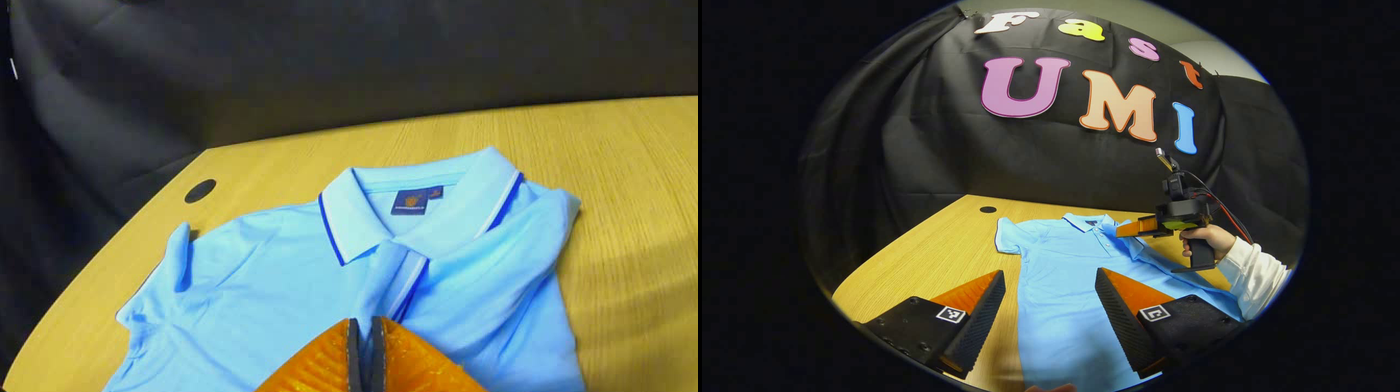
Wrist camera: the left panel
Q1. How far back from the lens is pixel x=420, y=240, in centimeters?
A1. I'd say 22.6 centimeters.

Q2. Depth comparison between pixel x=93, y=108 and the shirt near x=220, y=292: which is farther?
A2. Pixel x=93, y=108, it's more distant.

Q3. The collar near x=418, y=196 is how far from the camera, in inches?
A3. Maybe 10.8 inches.

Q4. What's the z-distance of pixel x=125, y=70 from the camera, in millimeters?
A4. Looks like 410 millimeters.

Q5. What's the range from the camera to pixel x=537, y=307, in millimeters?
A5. Looks like 151 millimeters.

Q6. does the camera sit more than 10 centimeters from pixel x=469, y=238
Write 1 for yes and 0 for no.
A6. 1

